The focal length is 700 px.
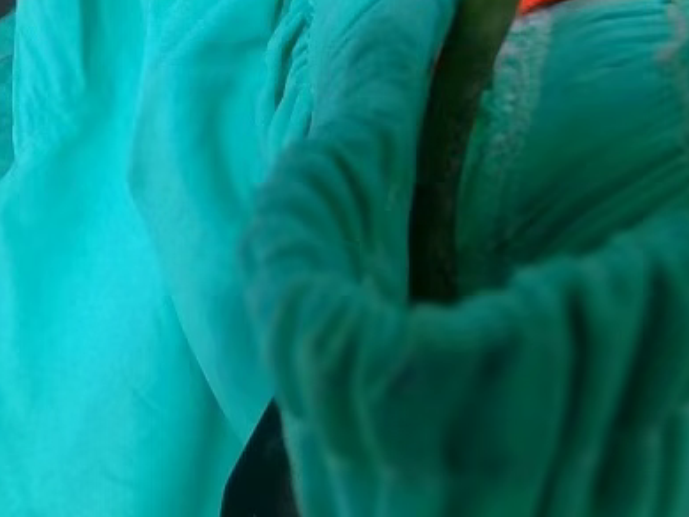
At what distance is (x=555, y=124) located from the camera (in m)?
0.08

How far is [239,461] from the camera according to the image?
0.232 ft

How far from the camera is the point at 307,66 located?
98 millimetres

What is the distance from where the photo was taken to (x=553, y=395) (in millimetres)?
66

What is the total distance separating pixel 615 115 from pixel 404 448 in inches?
1.65

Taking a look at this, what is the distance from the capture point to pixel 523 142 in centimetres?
7.7

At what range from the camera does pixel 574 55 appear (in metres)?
0.08

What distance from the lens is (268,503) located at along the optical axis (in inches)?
2.59

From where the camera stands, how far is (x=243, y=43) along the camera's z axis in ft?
0.37

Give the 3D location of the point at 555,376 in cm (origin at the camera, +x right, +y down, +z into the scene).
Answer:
(2.0, 1.1, 6.6)

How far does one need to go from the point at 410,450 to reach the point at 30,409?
113 millimetres

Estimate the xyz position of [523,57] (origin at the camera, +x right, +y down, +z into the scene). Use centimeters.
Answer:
(2.0, -2.2, 7.9)

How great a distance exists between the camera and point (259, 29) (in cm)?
11.3

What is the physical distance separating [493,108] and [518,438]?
3.6cm

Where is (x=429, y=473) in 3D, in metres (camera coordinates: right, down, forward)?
(0.007, 0.019, 0.061)
